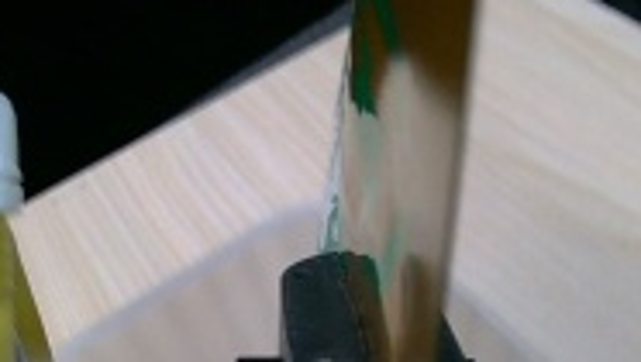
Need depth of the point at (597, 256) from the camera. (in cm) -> 32cm.
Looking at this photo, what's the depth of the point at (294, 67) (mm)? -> 434mm.
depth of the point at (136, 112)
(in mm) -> 930mm.
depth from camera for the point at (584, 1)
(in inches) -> 17in.
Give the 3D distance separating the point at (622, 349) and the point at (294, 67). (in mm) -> 233mm.
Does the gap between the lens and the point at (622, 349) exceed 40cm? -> No.
